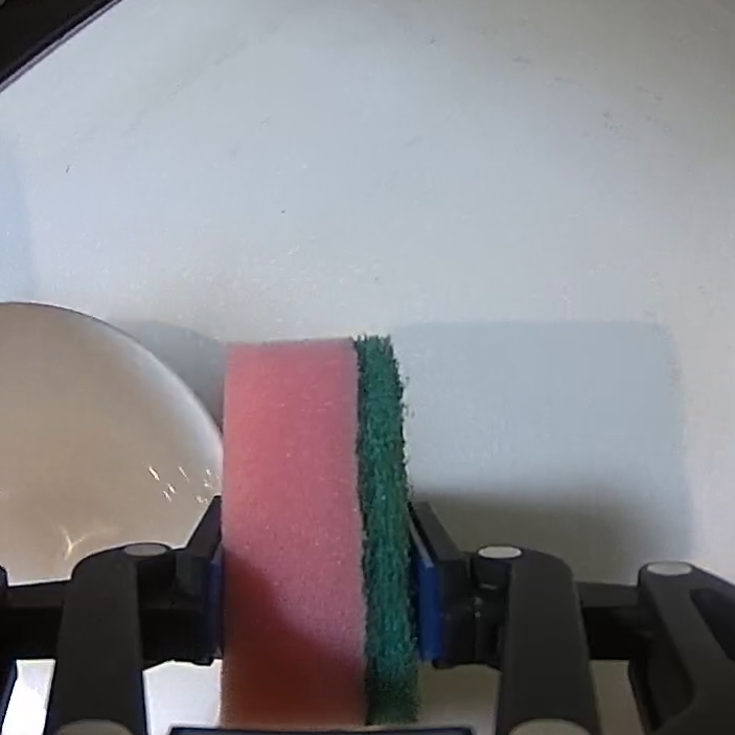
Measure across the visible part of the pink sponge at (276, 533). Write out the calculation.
Actual size ≈ 2.0 cm
Endpoints: (223, 534), (362, 533)
Apparent size = √((362 - 223)² + (534 - 533)²) = 139 px
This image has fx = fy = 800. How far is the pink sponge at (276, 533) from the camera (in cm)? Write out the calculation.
Depth = focal length · actual size / apparent size = 800 · 2.0 / 139 = 11.5 cm
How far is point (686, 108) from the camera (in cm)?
31.6
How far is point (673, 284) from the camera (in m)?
0.274
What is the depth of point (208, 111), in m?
0.340
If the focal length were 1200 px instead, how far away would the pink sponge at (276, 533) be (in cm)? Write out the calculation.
Depth = focal length · actual size / apparent size = 1200 · 2.0 / 139 = 17.3 cm
